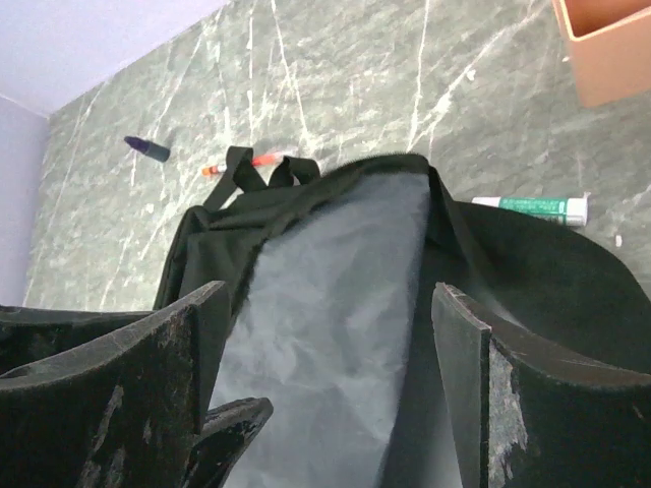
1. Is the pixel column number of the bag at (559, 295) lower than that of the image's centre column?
no
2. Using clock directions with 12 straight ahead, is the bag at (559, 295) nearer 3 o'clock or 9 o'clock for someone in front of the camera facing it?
9 o'clock
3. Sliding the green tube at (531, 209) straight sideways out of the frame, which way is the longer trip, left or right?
left
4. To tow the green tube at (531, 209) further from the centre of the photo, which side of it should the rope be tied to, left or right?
right
